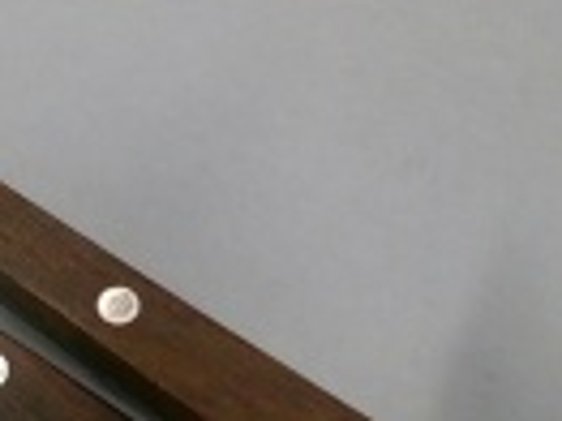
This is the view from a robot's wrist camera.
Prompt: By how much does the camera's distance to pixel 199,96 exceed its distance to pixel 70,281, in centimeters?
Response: 3.5 cm

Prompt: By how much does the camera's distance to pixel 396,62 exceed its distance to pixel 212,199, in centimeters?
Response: 2.4 cm

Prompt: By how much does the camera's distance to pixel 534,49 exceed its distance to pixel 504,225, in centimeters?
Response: 2.6 cm

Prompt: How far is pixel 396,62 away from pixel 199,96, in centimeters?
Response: 3.9 cm

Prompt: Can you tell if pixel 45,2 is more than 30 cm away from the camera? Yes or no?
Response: no

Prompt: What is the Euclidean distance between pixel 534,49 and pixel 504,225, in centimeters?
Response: 4.4 cm

